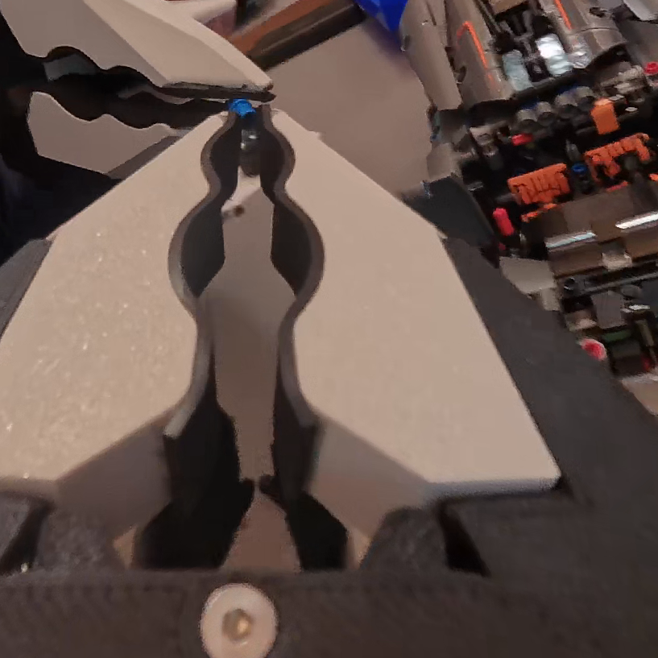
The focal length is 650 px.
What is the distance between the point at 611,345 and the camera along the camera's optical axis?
0.228 m

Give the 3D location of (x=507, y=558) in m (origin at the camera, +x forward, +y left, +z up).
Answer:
(0.066, -0.015, -0.019)

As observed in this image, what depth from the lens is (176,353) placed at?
7.8 centimetres

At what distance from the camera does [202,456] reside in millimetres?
301

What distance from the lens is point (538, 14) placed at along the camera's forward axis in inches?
11.28

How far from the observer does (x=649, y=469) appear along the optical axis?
75 millimetres

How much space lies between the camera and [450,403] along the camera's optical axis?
0.254 feet

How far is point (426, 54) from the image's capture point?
0.325 m

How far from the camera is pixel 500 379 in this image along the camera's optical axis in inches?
3.16

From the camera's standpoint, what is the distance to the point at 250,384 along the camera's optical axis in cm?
33.7
